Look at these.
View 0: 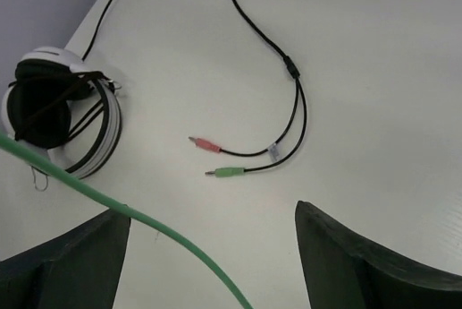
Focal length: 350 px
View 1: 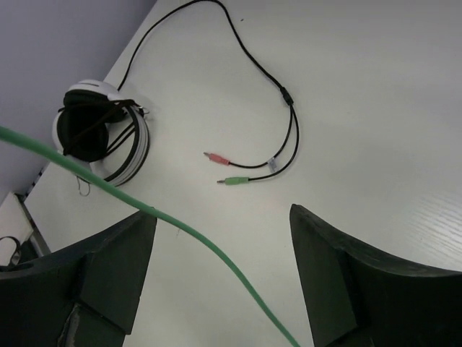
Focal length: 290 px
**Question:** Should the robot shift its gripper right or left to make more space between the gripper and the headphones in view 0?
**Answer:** right

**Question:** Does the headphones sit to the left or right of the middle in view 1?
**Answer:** left

